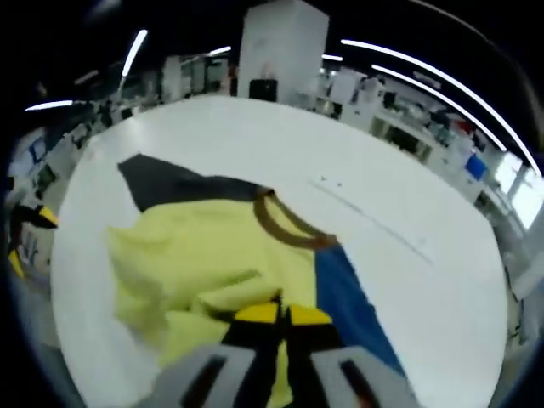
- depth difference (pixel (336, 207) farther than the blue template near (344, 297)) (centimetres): 11.6
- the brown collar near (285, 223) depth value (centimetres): 24.5
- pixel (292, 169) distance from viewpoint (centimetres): 36.7
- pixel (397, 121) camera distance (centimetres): 160.3
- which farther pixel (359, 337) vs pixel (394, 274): pixel (394, 274)
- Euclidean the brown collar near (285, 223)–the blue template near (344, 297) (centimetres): 12.6
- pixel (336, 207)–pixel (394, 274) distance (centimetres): 14.8
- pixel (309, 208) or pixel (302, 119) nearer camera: pixel (309, 208)
